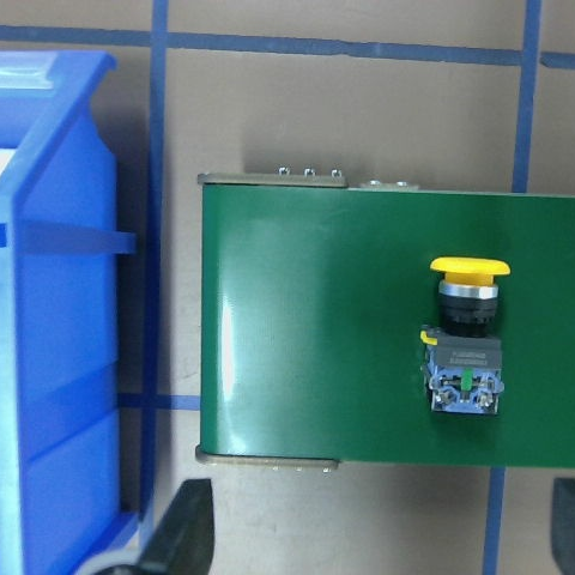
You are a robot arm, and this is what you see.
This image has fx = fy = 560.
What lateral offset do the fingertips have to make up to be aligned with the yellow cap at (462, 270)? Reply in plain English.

My estimate is 4.9 centimeters to the right.

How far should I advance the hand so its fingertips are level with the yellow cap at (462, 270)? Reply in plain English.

14.2 centimeters forward.

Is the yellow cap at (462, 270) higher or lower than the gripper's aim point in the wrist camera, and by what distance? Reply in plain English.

5.2 centimeters up.

